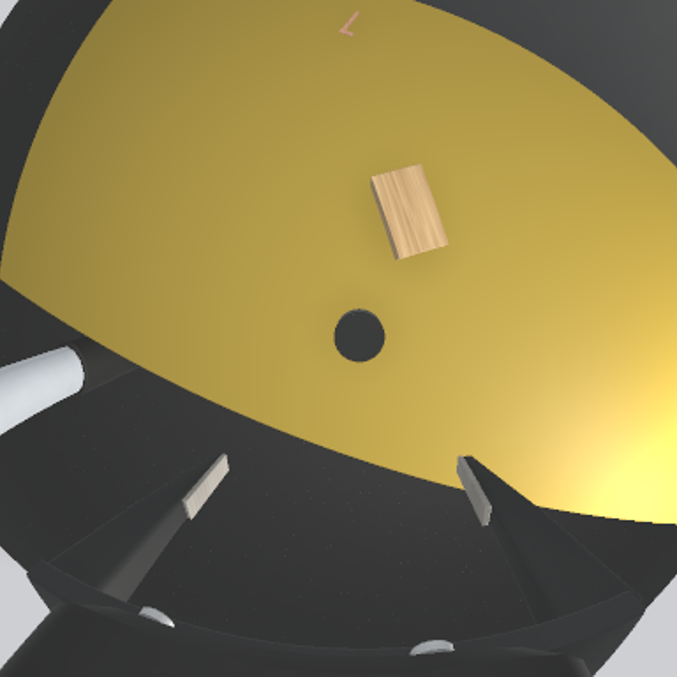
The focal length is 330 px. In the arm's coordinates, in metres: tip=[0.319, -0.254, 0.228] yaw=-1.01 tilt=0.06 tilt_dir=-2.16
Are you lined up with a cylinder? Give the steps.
Cylinder: at (358, 335)
Going straight down, the gripper lands at: (351, 335)
Error right in the image ~ 0.008 m
Error up in the image ~ -0.001 m
Image right, in the arm's axes = (cos(yaw), sin(yaw)) = (cos(-1.01), sin(-1.01)) = (0.532, -0.847)
Image up, in the arm's axes = (-sin(yaw), cos(yaw)) = (0.847, 0.532)
Move = error right * image right + error up * image up = 0.008 * (0.532, -0.847) + (-0.001) * (0.847, 0.532) = (0.003, -0.007) m
New position = tip + move = (0.319, -0.254) + (0.003, -0.007) = (0.322, -0.261) m
Length of the move = sqrt(0.003**2 + (-0.007)**2) = 0.008 m
Lined up (within 0.02 m)? 0.008 < 0.02, so yes
